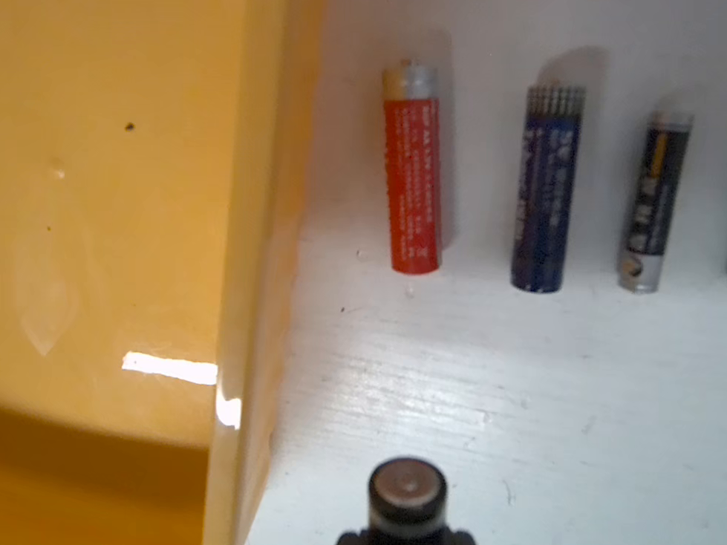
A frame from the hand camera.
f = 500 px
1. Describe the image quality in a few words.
Slightly soft and grainy, with some glare.
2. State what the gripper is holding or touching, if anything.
It appears to be holding a dark cylindrical object, seen end-on at the bottom edge.
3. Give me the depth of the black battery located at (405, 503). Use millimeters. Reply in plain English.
Close to 78 mm.
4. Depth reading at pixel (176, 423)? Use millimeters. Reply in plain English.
165 mm.
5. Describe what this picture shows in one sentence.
A red, a dark blue and a black-and-silver battery lie in a row on a white surface beside a glossy yellow-orange container, with a dark cylindrical object at the bottom edge.
